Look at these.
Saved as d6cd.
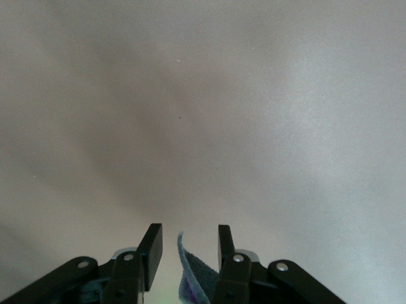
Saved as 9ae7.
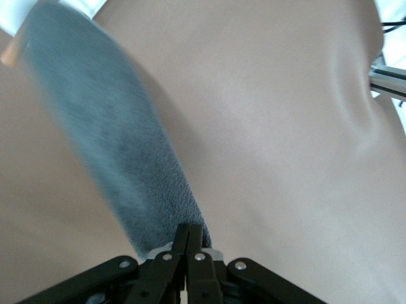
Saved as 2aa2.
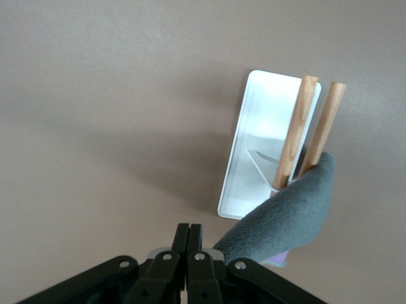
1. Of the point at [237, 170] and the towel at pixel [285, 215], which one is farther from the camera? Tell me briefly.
It's the point at [237, 170].
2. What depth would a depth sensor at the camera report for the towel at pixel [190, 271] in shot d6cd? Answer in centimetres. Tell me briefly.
About 18.7 cm from the camera.
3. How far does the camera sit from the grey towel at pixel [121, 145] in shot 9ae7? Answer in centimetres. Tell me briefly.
Approximately 21.3 cm.
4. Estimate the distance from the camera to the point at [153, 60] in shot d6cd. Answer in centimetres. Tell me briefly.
That's 24.0 cm.
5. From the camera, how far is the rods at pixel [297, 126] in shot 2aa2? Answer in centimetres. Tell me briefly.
Depth: 24.4 cm.
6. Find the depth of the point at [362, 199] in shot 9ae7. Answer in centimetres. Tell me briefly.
It's about 67.3 cm away.
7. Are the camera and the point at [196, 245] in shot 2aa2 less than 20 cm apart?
Yes
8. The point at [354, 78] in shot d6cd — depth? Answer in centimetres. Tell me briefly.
Looks like 24.2 cm.
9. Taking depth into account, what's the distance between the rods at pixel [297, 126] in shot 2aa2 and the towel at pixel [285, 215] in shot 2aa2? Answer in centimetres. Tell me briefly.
8.8 cm or so.
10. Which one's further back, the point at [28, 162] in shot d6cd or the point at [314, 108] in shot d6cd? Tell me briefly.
It's the point at [28, 162] in shot d6cd.
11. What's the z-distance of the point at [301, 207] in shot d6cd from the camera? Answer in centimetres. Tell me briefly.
That's 33.2 cm.
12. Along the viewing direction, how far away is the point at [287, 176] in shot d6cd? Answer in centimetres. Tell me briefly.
30.8 cm from the camera.
